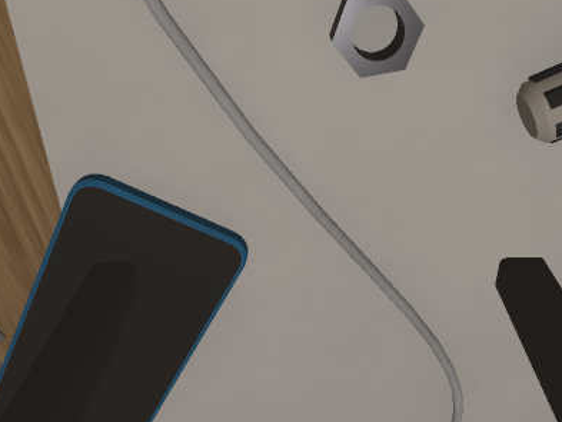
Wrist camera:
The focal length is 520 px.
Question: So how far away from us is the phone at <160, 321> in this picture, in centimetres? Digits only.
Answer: 22.6

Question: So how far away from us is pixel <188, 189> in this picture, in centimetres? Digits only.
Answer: 20.5

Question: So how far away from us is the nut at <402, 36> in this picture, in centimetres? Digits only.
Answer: 16.5

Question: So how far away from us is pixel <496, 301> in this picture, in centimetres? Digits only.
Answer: 22.9

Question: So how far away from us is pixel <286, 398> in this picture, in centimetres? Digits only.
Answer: 26.0

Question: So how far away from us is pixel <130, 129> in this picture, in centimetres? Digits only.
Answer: 19.4

